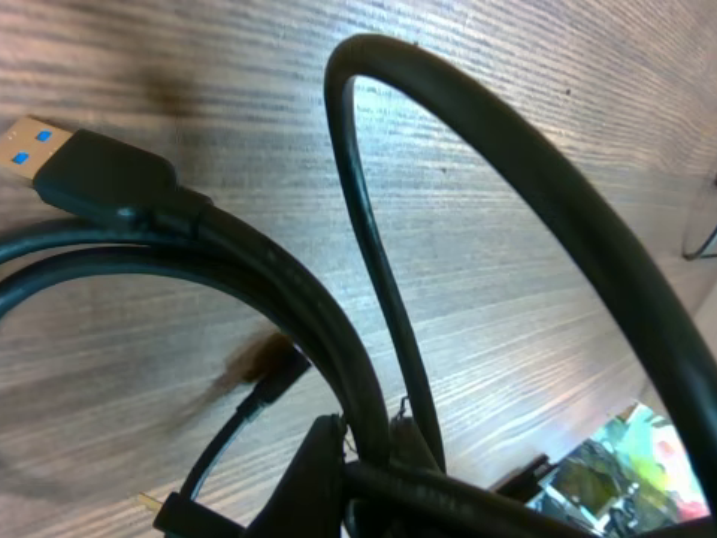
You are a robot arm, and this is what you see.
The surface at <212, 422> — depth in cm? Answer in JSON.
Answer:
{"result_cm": 16.8}
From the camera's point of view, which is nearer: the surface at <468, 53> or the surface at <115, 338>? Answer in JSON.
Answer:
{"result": "surface at <115, 338>"}
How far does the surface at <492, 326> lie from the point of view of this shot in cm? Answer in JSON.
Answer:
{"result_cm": 27.5}
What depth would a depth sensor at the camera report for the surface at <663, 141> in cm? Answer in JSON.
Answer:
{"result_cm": 30.1}
